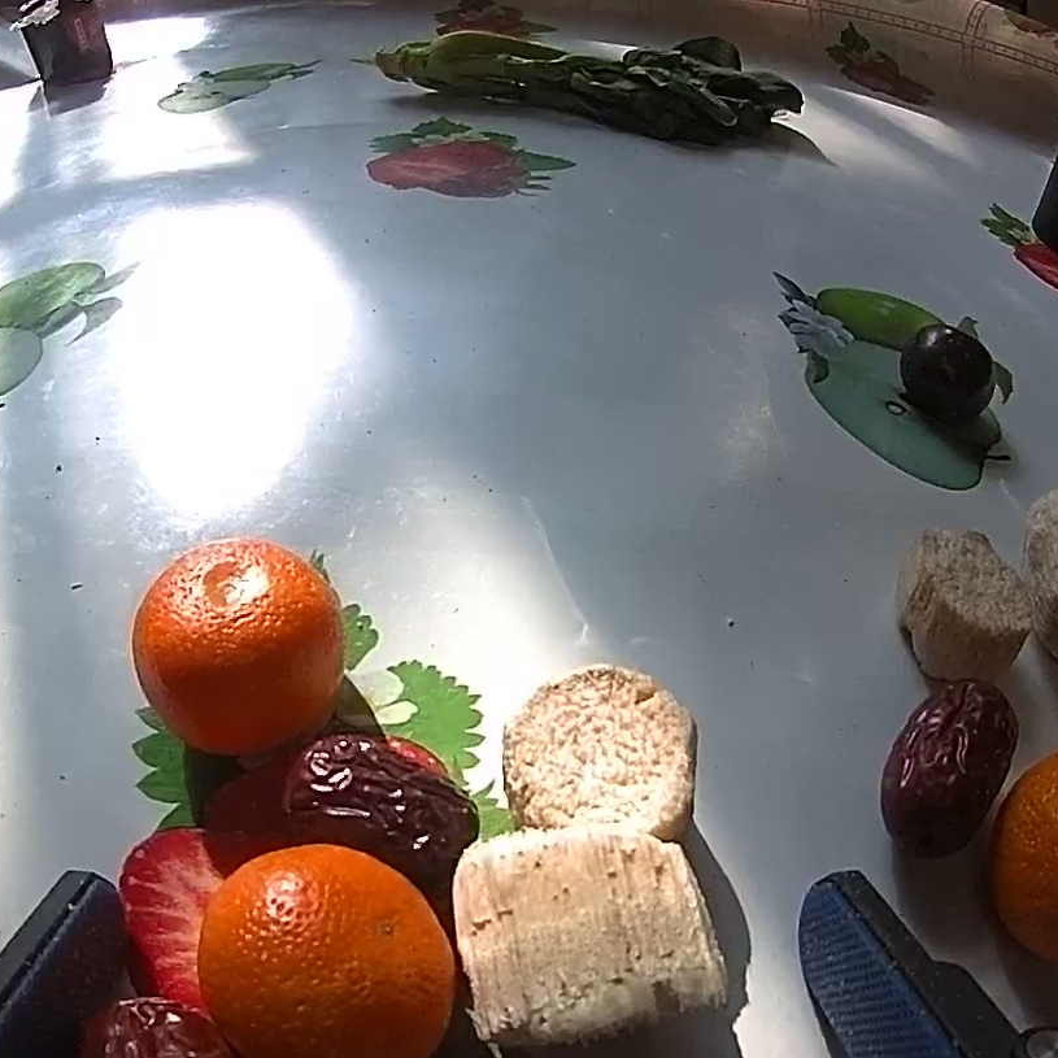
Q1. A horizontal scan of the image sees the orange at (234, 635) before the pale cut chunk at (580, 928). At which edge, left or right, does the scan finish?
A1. right

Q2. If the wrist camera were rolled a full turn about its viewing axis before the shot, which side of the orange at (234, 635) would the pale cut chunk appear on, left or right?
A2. right

